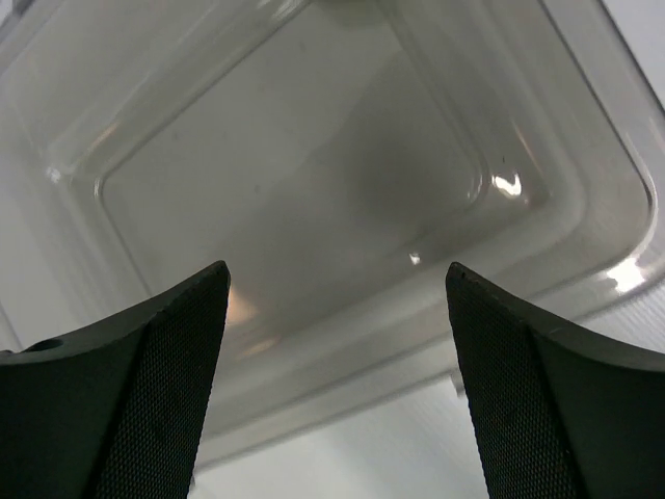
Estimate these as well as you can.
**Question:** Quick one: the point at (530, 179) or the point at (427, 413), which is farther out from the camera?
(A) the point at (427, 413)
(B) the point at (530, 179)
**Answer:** A

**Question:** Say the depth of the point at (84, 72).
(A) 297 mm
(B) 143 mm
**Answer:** A

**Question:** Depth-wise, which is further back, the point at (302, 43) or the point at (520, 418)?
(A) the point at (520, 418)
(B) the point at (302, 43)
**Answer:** B

